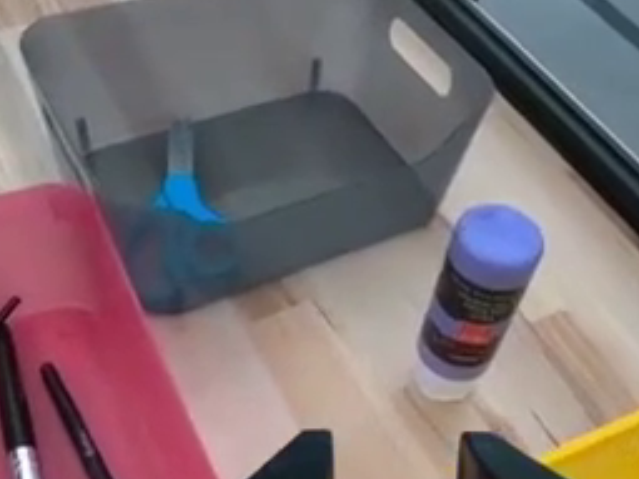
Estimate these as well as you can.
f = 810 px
Point column 279, row 382 — depth?
0.367 m.

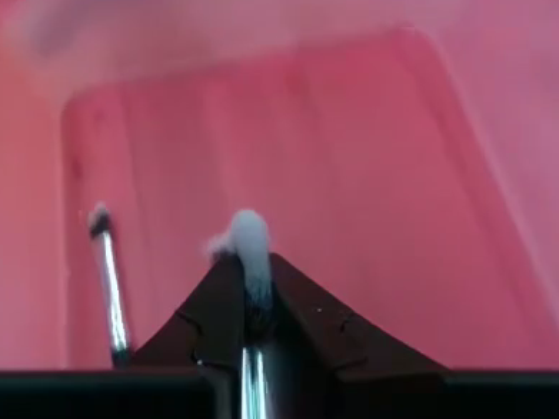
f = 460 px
The paintbrush at column 248, row 258 — depth?
0.101 m.

